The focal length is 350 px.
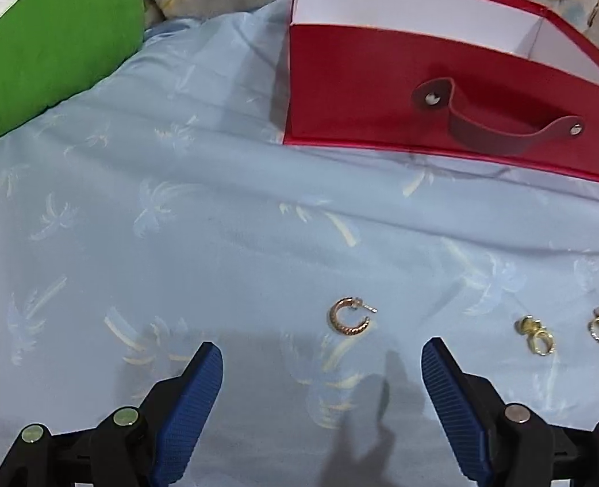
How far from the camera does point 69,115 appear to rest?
0.944 feet

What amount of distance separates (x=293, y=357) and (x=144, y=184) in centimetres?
14.7

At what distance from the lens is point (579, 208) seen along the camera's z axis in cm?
21.2

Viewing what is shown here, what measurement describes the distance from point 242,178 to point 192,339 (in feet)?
0.354

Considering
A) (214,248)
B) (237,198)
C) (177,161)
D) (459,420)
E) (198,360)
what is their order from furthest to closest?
(177,161) > (237,198) > (214,248) > (198,360) > (459,420)

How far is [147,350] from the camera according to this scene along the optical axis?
0.468ft

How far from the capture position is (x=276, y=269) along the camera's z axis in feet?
0.563

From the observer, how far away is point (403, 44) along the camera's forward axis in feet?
0.598

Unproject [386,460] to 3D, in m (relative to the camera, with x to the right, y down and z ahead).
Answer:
(0.032, 0.083, 0.114)

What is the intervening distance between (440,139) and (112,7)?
40.6cm

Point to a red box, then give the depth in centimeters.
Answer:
[434,67], 19.2 centimeters

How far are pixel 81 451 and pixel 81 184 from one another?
0.203m

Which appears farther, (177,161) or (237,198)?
(177,161)

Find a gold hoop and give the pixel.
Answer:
(349, 321)

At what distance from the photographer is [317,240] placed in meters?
0.180

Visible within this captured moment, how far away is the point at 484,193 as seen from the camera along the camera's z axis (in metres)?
0.213

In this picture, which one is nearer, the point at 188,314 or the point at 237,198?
the point at 188,314

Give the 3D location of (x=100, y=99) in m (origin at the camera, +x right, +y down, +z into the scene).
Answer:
(-0.206, -0.148, 0.302)

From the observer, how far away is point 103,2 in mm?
306

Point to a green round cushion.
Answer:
[14, 31]
